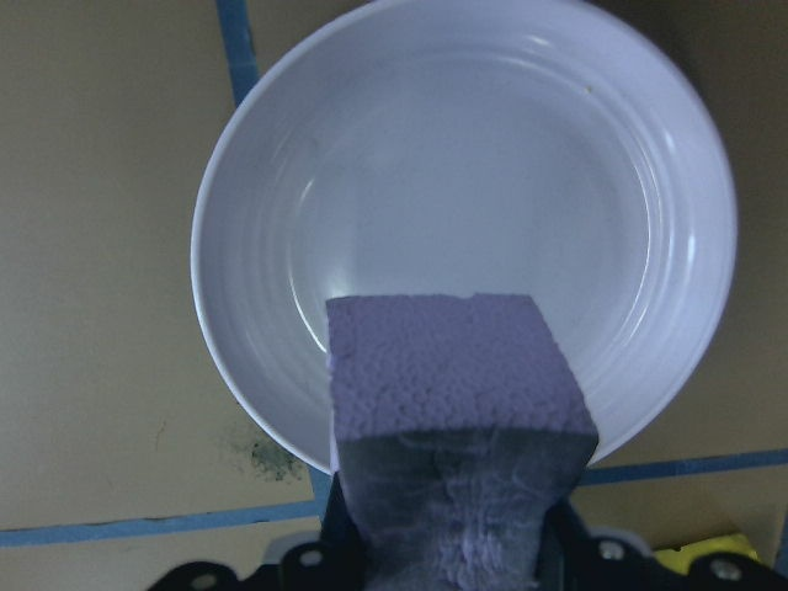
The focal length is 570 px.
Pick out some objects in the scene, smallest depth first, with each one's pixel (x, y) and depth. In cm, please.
white plate: [547, 150]; 21.6 cm
yellow object: [680, 560]; 29.4 cm

